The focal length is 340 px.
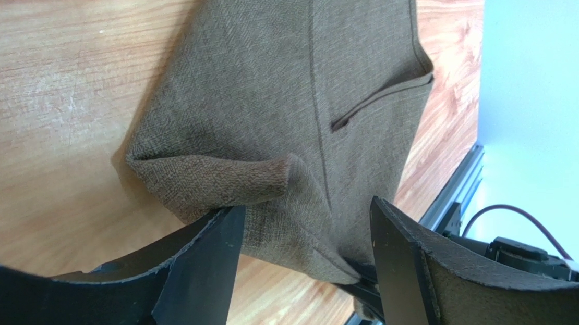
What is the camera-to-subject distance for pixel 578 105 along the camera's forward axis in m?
0.53

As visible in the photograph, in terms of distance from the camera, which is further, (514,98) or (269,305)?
(514,98)

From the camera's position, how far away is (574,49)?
19.79 inches

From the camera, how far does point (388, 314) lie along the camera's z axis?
11.2 centimetres

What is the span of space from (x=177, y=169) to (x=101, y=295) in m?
0.09

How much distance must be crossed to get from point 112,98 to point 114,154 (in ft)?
0.07

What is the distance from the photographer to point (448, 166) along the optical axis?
0.48m

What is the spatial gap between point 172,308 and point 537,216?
780 mm

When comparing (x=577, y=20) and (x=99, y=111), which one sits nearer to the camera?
(x=99, y=111)

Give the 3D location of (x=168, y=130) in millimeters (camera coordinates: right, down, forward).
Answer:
(-48, -13, 138)

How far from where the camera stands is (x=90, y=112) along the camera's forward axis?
118 millimetres

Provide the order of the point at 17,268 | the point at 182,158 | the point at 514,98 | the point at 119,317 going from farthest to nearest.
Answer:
1. the point at 514,98
2. the point at 182,158
3. the point at 17,268
4. the point at 119,317

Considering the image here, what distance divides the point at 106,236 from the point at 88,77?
0.186 ft

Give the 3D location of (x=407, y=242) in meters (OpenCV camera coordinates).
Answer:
(0.033, 0.022, 0.092)

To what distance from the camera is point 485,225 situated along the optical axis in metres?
0.72

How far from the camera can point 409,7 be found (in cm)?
29.3

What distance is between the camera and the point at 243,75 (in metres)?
0.17

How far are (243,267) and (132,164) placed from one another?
0.285ft

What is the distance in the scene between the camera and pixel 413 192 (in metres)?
0.38

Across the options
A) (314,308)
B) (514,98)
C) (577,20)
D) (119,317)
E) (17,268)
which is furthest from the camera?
(514,98)

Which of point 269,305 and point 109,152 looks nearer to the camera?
point 109,152

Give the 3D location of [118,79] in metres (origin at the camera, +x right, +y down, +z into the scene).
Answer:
(-0.061, -0.030, 0.123)

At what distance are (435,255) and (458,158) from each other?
494 millimetres
